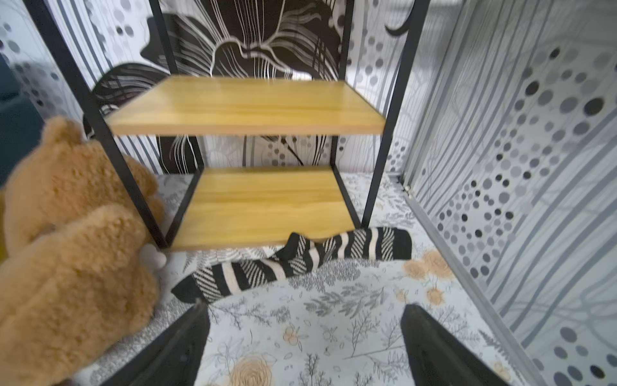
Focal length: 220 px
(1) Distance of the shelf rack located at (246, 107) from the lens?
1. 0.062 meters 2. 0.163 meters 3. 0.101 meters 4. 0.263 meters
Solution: 4
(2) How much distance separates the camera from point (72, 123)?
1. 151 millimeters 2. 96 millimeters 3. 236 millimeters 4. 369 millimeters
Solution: 3
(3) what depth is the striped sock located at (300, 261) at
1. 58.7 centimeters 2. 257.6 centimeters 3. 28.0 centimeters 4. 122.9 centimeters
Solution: 3
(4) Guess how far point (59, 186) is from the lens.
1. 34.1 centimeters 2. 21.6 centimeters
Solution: 2
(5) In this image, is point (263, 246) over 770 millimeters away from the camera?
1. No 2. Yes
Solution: 1
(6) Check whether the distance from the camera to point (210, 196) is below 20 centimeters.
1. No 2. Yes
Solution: 1
